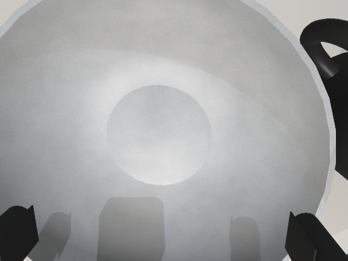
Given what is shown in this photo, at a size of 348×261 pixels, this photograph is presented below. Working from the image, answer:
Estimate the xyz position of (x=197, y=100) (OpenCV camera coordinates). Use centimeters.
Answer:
(1.6, -2.1, 17.7)

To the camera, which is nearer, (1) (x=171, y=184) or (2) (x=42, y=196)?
(2) (x=42, y=196)

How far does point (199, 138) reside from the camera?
0.185m

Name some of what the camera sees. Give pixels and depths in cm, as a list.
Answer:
- bowl (152,128): 18.5 cm

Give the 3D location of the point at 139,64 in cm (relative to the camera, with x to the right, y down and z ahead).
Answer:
(-2.3, -4.4, 16.9)

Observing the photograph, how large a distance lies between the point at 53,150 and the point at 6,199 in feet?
0.131

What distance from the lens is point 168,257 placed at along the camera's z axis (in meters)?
0.186

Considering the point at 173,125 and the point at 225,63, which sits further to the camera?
the point at 173,125

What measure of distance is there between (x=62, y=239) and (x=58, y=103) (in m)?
0.093

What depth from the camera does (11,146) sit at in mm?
158

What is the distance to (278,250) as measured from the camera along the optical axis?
15.0cm

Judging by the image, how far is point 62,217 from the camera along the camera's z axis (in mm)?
180

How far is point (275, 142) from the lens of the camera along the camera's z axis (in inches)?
6.30

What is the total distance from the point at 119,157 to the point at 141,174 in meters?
0.021

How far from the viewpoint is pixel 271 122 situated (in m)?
0.158

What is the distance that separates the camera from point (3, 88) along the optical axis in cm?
14.0

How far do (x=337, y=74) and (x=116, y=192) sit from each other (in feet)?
0.556

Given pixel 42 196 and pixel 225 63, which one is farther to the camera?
pixel 42 196
